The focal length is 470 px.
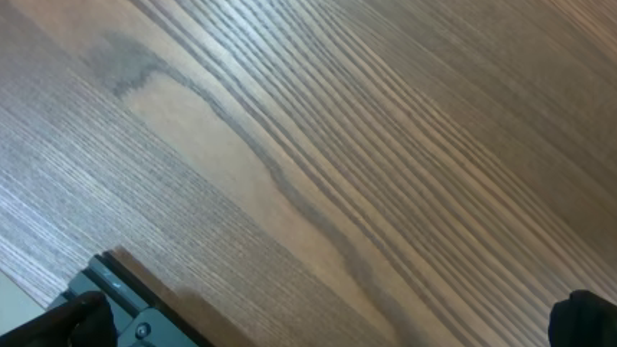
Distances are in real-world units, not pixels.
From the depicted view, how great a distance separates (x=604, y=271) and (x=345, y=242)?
0.633ft

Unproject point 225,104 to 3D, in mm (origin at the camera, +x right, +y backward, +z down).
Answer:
(-60, -345, -51)

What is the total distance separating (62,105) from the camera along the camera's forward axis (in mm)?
349

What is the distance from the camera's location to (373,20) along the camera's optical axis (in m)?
0.34

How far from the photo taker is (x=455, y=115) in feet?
1.11

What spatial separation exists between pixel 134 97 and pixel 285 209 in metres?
0.14

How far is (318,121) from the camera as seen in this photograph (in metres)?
0.34

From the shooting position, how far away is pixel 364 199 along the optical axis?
339mm

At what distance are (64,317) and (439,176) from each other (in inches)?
11.40

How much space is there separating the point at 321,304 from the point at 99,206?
173mm

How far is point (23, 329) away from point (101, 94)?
0.30 m

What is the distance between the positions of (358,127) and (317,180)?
0.162 ft

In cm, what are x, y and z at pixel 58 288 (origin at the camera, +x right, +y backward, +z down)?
(-17.5, -34.4, 8.0)

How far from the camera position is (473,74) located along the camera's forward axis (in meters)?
0.34

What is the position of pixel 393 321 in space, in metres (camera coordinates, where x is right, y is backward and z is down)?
(0.061, -0.335, 0.106)

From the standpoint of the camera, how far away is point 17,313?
347 millimetres

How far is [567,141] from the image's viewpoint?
33.6 cm

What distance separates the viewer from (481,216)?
33.6 centimetres
